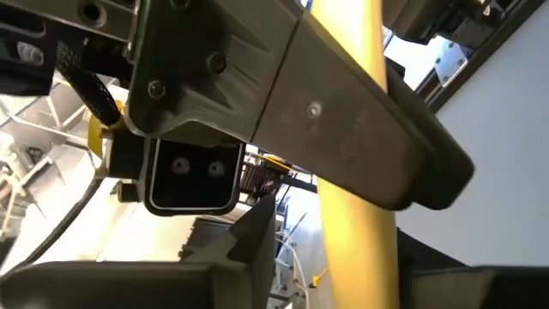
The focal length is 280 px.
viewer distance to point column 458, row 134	16.2 inches
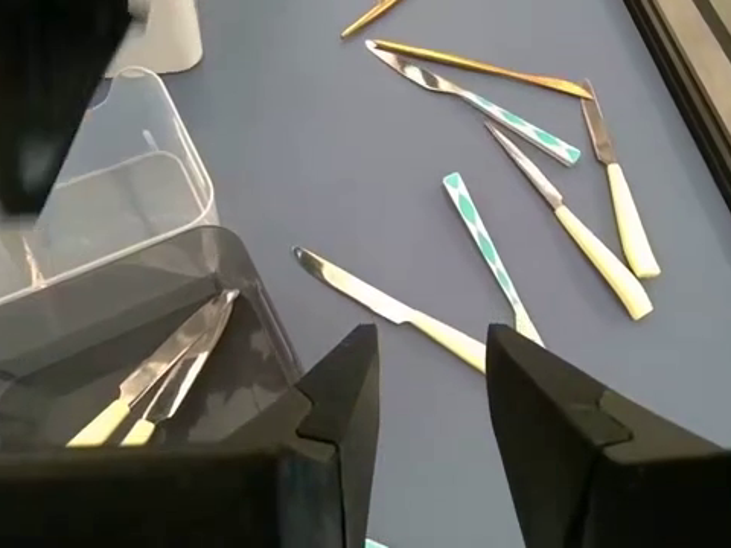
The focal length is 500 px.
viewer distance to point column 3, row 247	15.0 inches
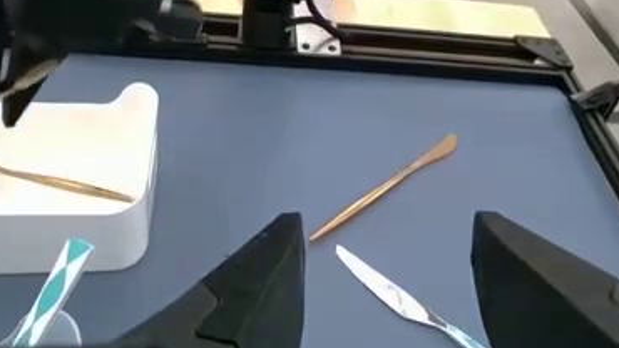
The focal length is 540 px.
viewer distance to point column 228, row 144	21.4 inches
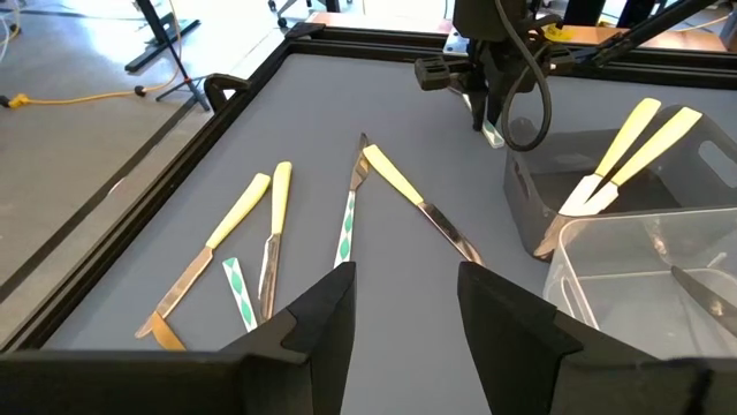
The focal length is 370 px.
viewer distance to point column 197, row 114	88.0 inches
